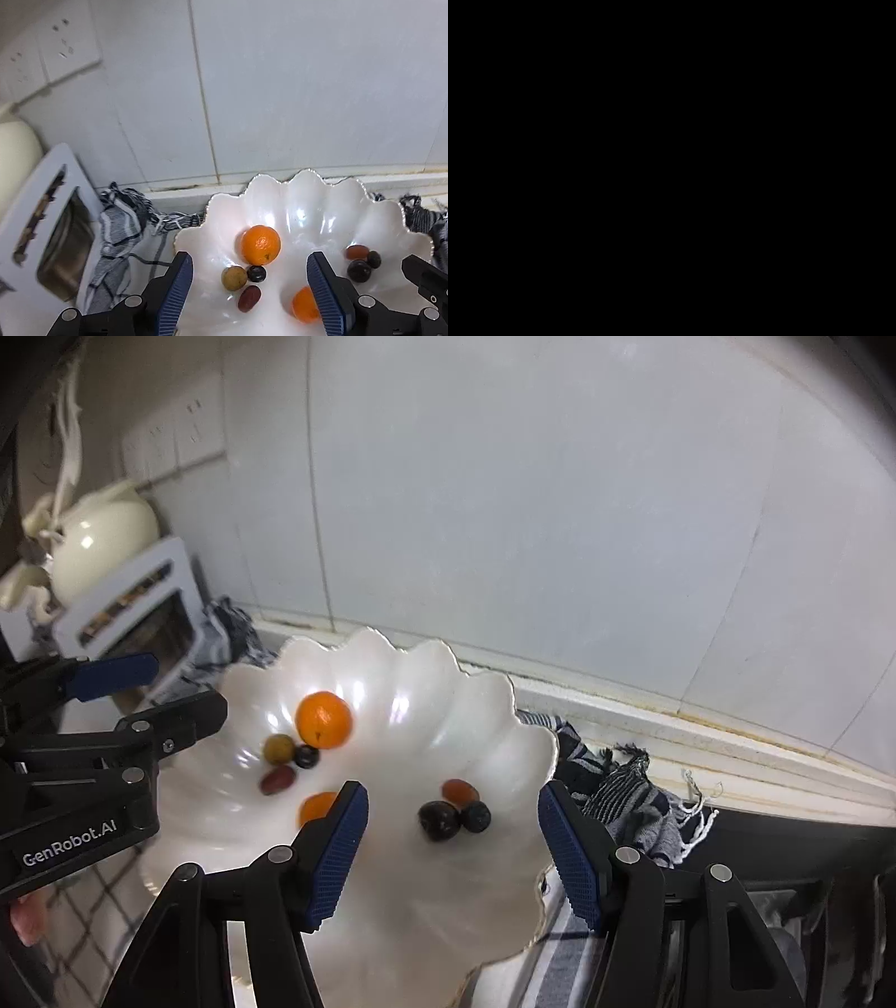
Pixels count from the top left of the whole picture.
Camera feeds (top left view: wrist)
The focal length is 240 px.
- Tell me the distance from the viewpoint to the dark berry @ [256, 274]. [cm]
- Roughly 25.0 centimeters from the viewpoint.
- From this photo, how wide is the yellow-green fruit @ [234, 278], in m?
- My estimate is 0.028 meters.
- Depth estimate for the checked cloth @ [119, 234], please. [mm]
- Its depth is about 274 millimeters.
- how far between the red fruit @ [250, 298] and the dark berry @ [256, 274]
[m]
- It comes to 0.031 meters.
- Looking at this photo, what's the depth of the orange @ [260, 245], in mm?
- I'd estimate 250 millimeters.
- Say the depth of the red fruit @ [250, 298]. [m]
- Somewhere near 0.229 meters.
